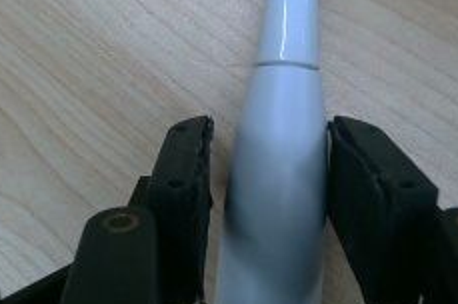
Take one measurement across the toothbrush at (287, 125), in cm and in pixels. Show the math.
Physical span ~ 1.7 cm
Opposite edges: (241, 122), (325, 129)
Apparent span = sqrt((325 - 241)**2 + (129 - 122)**2) = 84 px
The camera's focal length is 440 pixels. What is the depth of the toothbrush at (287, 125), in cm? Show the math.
Depth = focal length * physical span / apparent span = 440 * 1.7 / 84 = 8.9 cm
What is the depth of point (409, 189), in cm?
6.7
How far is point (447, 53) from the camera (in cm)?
11.4
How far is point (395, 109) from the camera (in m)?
0.12
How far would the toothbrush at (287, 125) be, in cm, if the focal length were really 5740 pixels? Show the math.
Depth = focal length * physical span / apparent span = 5740 * 1.7 / 84 = 116.2 cm
